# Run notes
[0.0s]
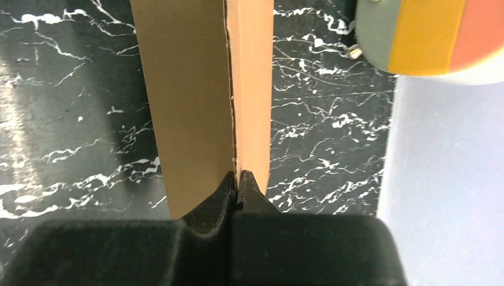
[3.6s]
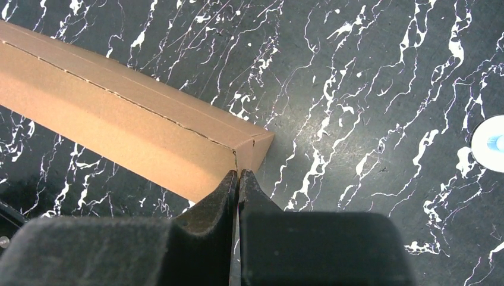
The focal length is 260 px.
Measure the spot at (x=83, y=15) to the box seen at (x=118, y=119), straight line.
Estimated: 325 mm.
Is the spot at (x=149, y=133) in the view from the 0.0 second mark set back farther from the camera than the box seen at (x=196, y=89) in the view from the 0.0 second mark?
yes
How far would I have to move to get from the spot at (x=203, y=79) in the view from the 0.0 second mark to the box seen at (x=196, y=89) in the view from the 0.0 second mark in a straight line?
Straight line: 8 mm.
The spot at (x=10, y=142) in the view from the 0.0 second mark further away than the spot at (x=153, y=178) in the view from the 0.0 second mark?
no
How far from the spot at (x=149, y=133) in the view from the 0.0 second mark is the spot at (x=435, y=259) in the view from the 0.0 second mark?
Somewhere around 674 mm.
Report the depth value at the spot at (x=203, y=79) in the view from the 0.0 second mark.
The spot at (x=203, y=79) in the view from the 0.0 second mark sits about 135 mm away.
